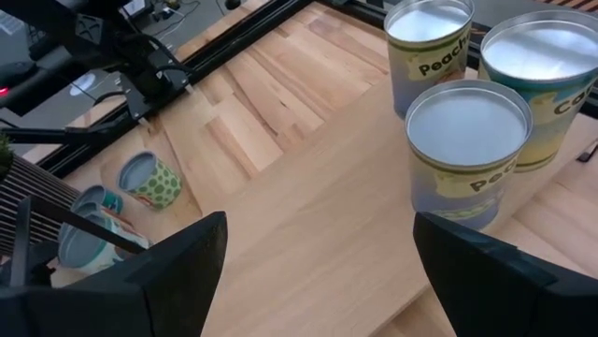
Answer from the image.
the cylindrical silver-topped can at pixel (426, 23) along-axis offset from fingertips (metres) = 0.175
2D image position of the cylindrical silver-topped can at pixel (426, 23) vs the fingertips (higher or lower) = higher
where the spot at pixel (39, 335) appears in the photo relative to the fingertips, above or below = below
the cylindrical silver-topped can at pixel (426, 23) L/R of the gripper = right
